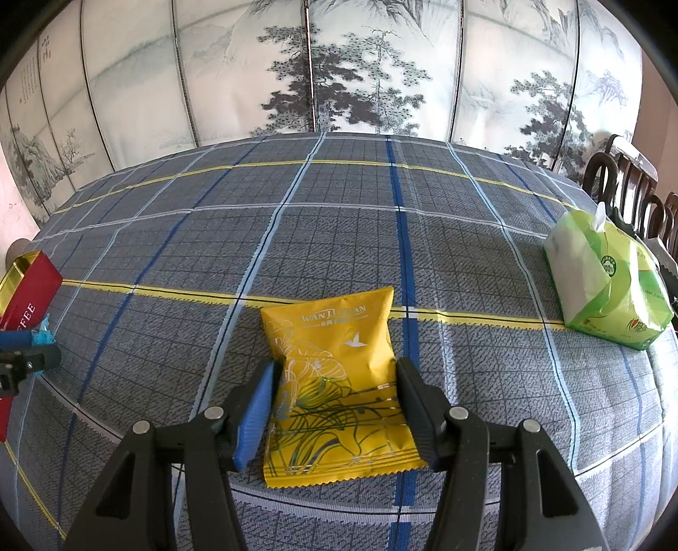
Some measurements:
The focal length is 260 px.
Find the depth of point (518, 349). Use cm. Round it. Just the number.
13
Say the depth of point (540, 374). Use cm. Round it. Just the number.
11
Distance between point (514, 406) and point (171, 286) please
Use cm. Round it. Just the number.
23
